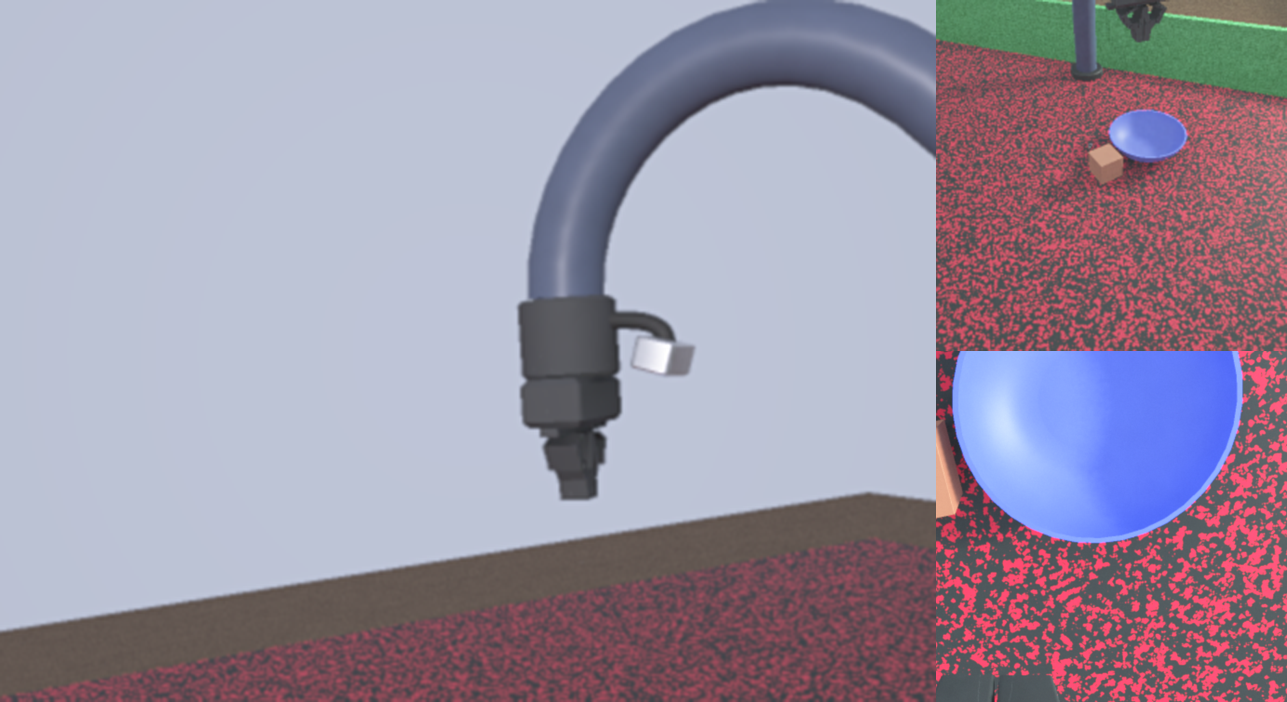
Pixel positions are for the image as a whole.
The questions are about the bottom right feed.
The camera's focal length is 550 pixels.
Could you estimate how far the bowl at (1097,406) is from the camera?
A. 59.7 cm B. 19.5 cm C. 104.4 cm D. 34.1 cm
D
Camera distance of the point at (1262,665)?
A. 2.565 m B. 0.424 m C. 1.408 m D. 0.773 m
B
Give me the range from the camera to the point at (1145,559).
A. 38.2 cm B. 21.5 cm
A
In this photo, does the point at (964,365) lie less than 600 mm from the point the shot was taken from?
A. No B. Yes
B
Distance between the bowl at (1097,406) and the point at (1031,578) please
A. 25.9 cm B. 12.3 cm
B
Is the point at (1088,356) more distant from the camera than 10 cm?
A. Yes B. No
A
